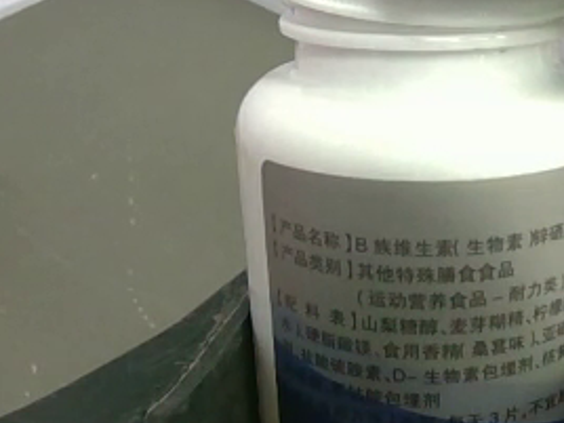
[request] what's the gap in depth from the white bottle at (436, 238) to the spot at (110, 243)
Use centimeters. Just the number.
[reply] 57
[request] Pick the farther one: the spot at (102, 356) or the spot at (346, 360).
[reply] spot at (102, 356)
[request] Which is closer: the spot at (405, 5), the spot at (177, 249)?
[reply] spot at (405, 5)
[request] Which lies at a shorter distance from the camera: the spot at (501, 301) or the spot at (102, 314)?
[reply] spot at (501, 301)
